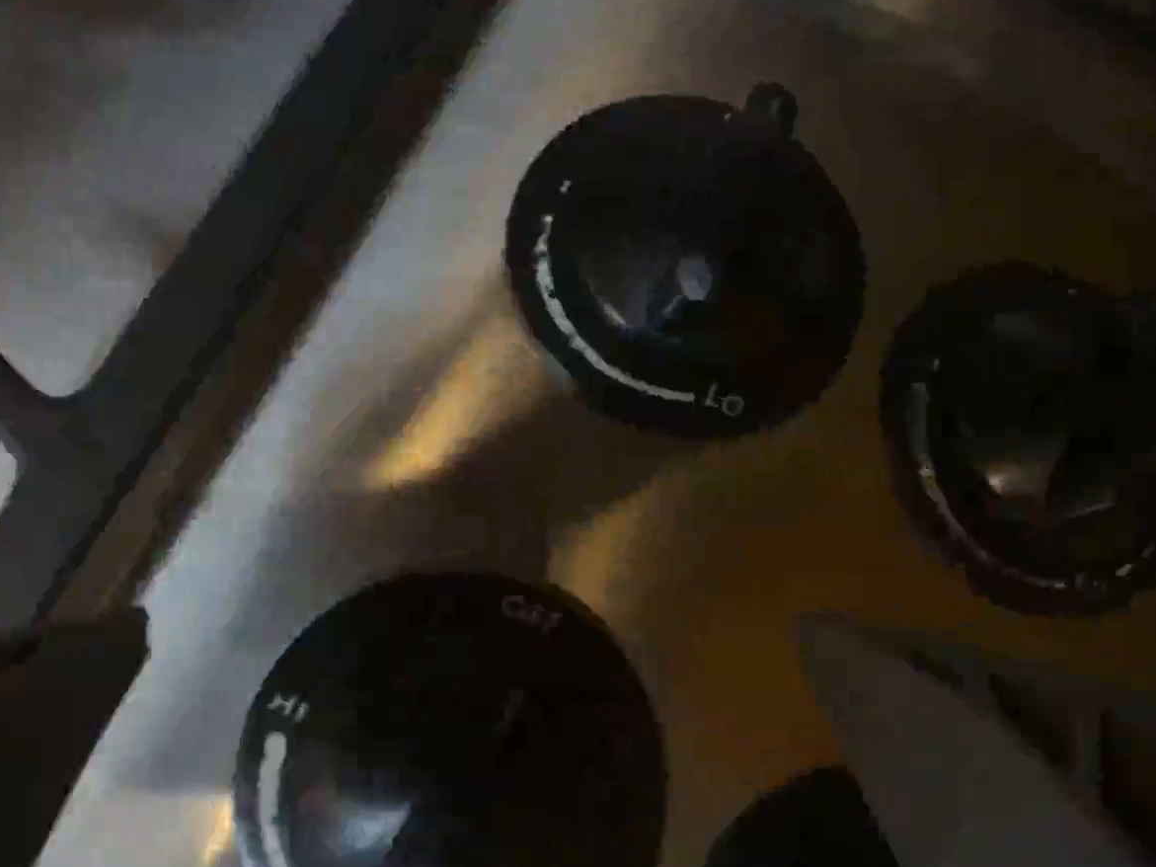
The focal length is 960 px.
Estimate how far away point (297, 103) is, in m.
0.161
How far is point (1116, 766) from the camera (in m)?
0.070
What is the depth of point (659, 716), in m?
0.155
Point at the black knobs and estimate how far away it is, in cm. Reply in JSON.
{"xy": [452, 790], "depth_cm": 13.8}
